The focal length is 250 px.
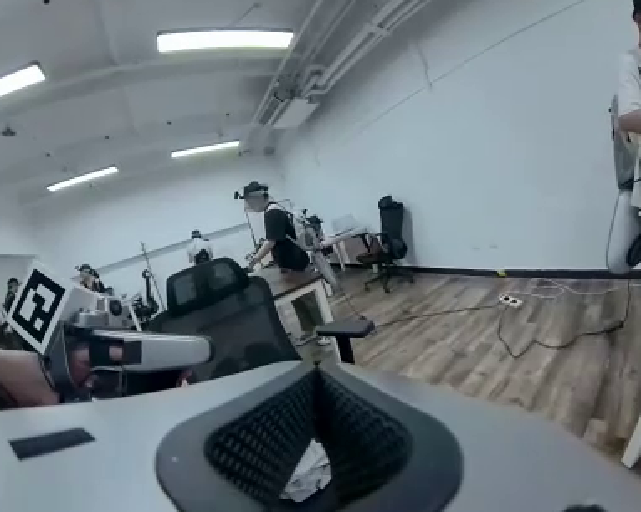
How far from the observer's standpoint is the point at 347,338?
86.9 centimetres

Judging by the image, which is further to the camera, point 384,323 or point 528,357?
point 384,323

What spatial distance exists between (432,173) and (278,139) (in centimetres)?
397.2

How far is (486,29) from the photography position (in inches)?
58.04

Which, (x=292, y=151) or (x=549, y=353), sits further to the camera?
(x=292, y=151)

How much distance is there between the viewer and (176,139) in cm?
409.8

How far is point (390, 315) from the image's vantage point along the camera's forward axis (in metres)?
2.39

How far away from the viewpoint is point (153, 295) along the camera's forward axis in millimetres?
4636

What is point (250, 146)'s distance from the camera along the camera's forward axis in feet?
17.64

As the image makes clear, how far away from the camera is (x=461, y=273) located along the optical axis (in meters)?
2.72

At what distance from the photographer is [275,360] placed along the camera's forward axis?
1014mm

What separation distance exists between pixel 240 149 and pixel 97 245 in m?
3.66

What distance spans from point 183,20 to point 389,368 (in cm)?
369.6

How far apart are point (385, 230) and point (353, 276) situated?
1055 millimetres

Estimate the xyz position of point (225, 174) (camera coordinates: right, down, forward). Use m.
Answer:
(-2.129, -1.784, 5.289)

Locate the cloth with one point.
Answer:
(310, 469)

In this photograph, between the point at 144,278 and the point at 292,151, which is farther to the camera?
the point at 292,151

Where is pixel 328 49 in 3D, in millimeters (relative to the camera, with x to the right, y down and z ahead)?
(100, -2712, 2741)
